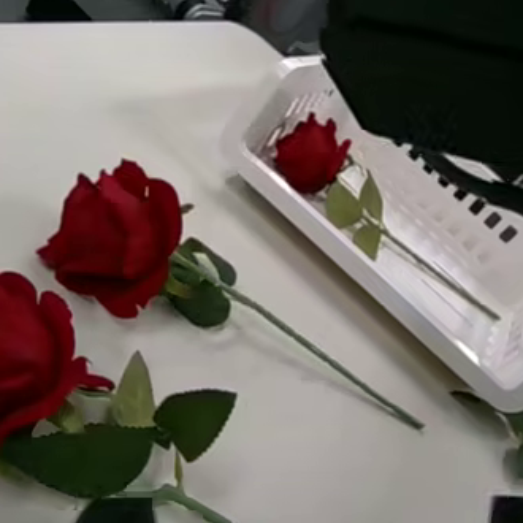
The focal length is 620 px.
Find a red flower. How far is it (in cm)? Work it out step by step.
Location: (122, 240)
Endpoints: (85, 294), (150, 180)
Apparent size = √((150 − 85)² + (294 − 180)²) = 131 px
Real size ≈ 7.8 cm
Distance from the camera = focal length × real size / apparent size = 620 × 7.8 / 131 = 36.9 cm
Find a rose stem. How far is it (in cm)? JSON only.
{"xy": [178, 257], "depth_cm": 40.3}
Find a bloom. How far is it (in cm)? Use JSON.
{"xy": [5, 355], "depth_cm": 24.7}
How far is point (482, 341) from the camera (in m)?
0.641
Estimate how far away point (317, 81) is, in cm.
64.0
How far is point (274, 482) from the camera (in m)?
0.363
